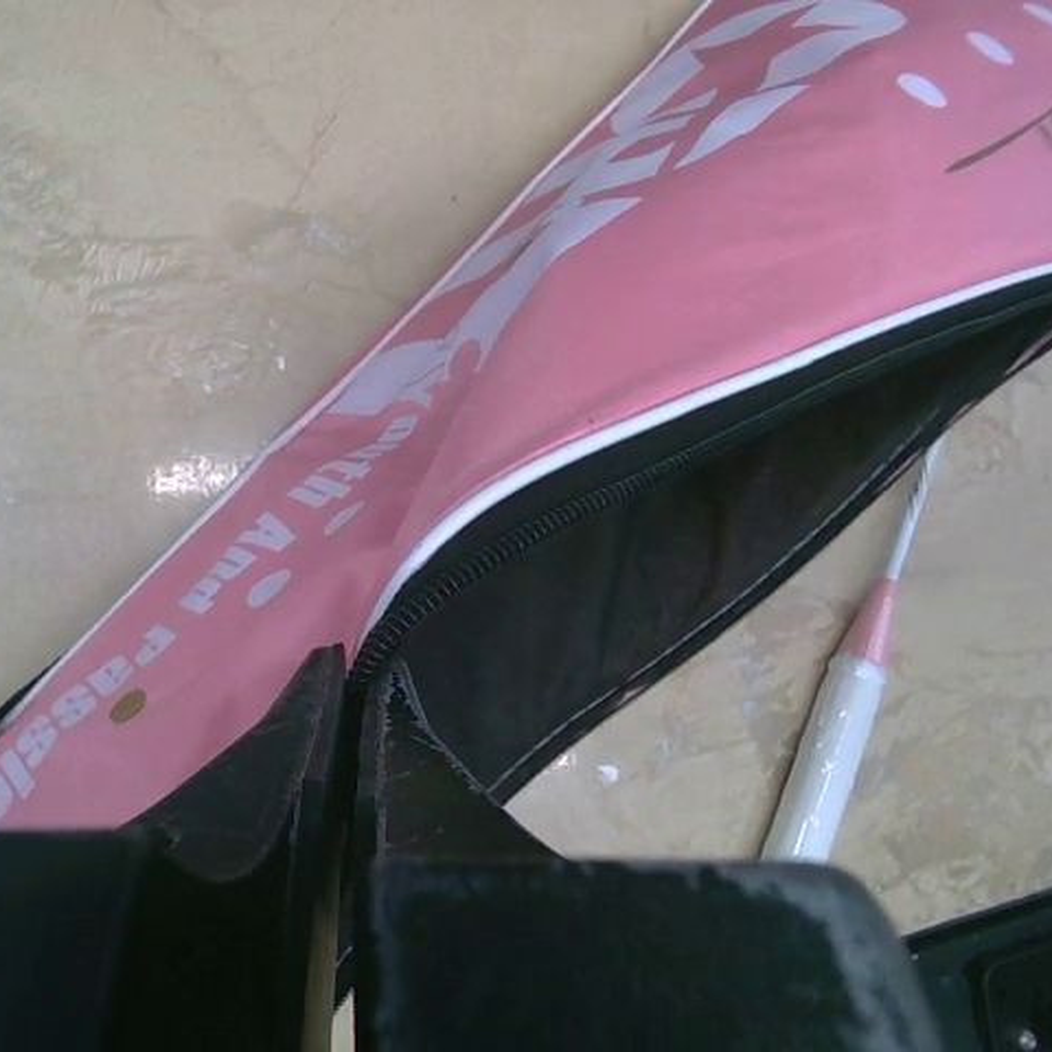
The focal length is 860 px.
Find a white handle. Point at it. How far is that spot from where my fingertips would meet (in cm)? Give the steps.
Where the fingertips would meet: at (359, 674), depth ≈ 14.8 cm
White handle: at (822, 772), depth ≈ 37.3 cm
Forward = object depth - fingertip depth = 37.3 - 14.8 = 22.5 cm
Right of the fingertips ≈ 19.1 cm
Down from the fingertips ≈ 8.1 cm
Straight-line distance = √(forward² + right² + down²) = √(22.5² + 19.1² + 8.1²) = 30.6 cm
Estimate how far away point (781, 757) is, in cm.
39.2
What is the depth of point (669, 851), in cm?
37.2
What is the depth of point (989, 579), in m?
0.437
